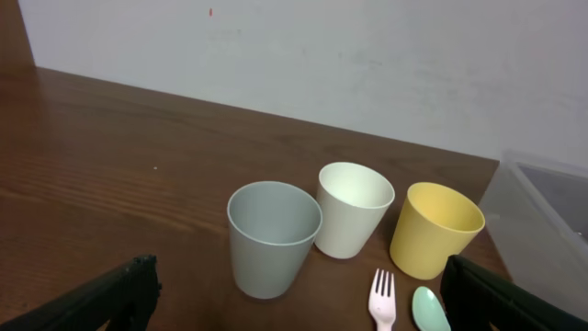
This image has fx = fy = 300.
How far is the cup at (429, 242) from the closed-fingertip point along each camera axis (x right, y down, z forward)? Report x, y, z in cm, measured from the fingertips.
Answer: (12.8, 3.9, 18.8)
